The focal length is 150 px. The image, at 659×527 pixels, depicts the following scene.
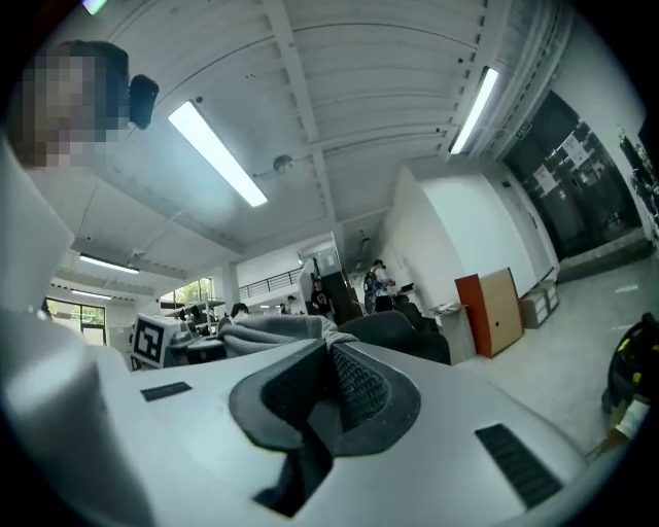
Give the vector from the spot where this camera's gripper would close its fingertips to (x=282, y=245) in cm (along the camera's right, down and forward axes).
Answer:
(-91.2, -40.4, 294.7)

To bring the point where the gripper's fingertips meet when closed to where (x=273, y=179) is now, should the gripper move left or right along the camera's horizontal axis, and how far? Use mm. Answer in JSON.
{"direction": "left", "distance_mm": 710}

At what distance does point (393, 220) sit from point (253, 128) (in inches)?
118.26

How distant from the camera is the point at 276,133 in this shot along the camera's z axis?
1.270 meters

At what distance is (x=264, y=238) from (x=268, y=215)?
75.8 cm

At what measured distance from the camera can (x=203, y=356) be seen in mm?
173

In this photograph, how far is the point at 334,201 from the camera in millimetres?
2650

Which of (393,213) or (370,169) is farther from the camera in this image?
(393,213)

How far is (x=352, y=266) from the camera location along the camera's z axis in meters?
5.149

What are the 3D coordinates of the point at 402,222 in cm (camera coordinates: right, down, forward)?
(145.1, -78.7, 283.4)

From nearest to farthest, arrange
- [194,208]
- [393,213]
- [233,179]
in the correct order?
[233,179] → [194,208] → [393,213]

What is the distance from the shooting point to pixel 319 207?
271.9cm

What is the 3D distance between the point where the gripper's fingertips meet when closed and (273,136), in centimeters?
188.5

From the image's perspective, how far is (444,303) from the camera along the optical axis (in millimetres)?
2103

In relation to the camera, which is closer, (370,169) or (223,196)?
(223,196)

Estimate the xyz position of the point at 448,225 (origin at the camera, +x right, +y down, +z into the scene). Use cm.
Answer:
(155.5, -47.9, 169.0)

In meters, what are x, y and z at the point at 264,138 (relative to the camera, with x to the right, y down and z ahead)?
(-0.657, -1.280, 1.277)

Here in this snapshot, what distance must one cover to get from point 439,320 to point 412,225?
5.297 feet

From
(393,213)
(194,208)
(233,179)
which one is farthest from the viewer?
(393,213)

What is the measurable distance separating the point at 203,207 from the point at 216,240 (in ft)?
2.403

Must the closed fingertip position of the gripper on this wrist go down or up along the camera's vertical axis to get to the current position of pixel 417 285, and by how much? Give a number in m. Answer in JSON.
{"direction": "down", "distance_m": 0.415}

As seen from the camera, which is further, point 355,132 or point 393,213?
point 393,213

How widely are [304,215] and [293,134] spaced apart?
5.094 feet

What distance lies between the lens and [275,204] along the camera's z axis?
2.291m

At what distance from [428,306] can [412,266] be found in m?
0.858

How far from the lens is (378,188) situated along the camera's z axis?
8.593 ft

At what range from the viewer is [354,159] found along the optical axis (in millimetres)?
1877
